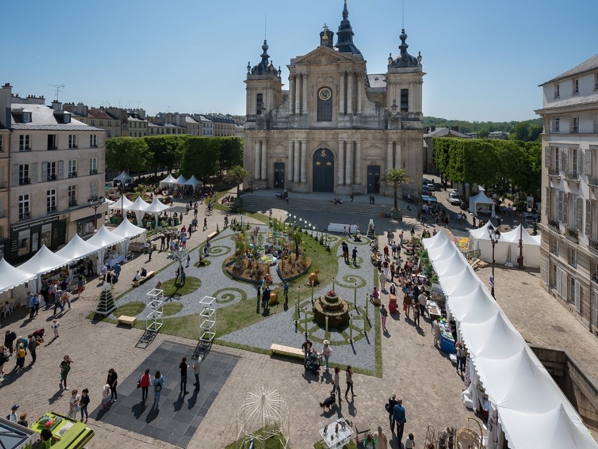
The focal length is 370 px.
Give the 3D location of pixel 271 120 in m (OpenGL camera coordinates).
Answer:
(-4.00, 15.23, -53.81)

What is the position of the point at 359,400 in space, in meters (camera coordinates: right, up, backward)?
(2.18, -6.30, -13.12)

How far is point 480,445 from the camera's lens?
10875 millimetres

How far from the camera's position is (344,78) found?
49.2 meters

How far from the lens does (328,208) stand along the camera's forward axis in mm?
44719

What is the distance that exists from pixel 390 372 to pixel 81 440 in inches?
425

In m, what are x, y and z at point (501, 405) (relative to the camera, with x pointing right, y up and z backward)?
(5.83, -5.21, -10.58)

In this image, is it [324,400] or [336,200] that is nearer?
[324,400]

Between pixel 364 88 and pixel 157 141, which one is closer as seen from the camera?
pixel 364 88

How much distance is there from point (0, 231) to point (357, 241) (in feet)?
88.0

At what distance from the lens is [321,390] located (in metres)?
13.6

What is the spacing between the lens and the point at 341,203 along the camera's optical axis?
148 feet

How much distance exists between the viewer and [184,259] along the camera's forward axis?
27.3 m

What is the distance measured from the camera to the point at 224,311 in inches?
785

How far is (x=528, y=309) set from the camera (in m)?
20.0

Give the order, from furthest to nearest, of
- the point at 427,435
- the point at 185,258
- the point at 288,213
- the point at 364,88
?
1. the point at 364,88
2. the point at 288,213
3. the point at 185,258
4. the point at 427,435

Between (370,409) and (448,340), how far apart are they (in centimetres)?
538

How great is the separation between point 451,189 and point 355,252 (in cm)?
3593

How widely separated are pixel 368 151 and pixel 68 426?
45.3 m

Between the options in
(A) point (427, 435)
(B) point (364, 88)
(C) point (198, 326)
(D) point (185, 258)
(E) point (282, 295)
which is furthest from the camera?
(B) point (364, 88)

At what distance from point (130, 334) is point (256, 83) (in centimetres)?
4748

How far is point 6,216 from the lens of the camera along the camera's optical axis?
997 inches

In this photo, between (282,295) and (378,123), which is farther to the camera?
(378,123)
